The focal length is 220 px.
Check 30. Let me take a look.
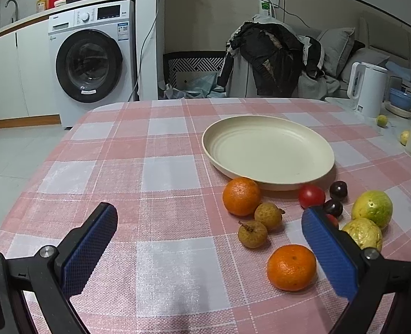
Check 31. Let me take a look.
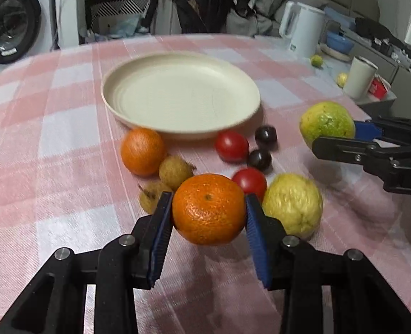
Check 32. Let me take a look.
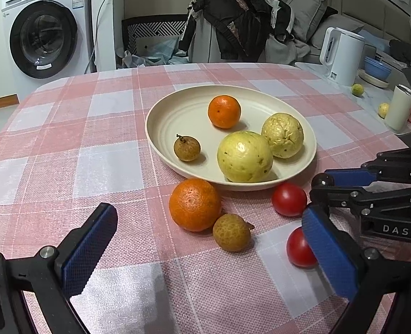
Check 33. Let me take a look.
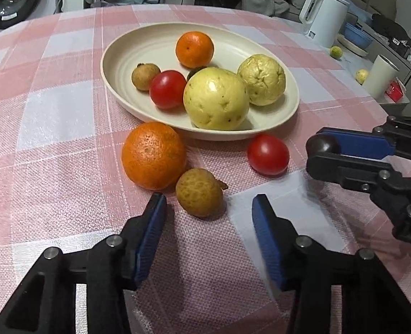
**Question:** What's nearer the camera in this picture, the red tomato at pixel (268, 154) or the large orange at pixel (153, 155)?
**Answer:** The large orange

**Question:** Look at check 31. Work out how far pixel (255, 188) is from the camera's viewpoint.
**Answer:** 171 mm

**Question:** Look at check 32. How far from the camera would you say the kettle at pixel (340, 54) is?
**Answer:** 682 mm

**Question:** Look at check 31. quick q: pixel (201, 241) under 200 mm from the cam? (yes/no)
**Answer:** Yes

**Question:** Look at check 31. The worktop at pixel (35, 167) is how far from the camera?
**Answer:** 176 mm

